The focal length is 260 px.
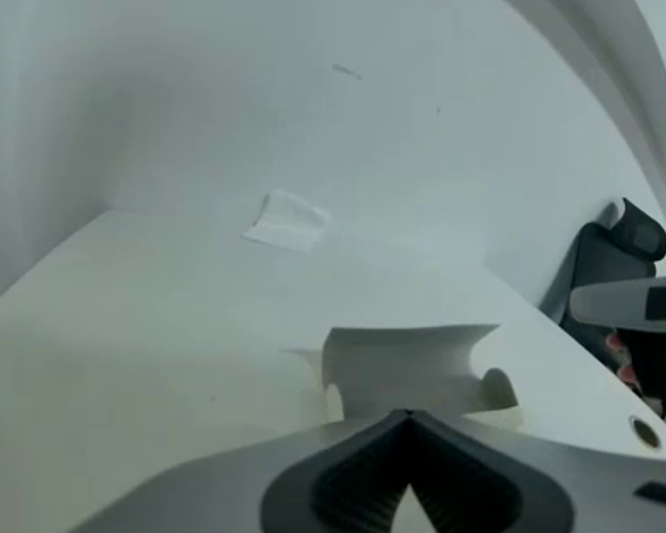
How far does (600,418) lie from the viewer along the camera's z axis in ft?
0.506

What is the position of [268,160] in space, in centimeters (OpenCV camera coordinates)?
(-9.2, -14.3, 35.6)

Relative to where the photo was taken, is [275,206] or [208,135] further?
[275,206]

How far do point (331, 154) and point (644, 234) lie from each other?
925 mm

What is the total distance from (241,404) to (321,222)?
0.311 metres

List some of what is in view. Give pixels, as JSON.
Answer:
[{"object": "case", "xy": [406, 358]}]

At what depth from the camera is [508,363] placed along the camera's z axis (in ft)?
0.743

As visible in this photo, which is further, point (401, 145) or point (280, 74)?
point (401, 145)

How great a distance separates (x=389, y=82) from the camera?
12.37 inches

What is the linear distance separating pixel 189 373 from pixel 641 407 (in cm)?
53.0

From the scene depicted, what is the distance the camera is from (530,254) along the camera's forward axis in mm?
520

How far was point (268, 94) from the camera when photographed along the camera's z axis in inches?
12.14

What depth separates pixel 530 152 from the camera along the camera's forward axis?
382 millimetres

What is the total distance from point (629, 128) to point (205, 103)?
0.907 m

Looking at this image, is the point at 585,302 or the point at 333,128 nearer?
the point at 585,302

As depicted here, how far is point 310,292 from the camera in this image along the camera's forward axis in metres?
0.281

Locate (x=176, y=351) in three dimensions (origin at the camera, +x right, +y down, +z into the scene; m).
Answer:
(-0.114, 0.057, 0.176)

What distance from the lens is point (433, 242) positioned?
47.5 centimetres
